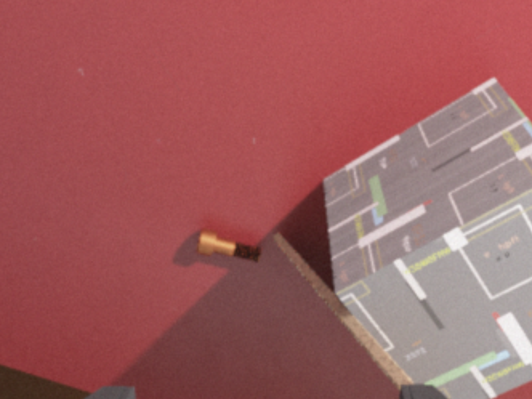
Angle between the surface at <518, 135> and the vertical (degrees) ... 0
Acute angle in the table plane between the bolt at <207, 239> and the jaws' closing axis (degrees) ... 19
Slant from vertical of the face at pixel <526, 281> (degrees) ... 90
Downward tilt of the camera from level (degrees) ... 61
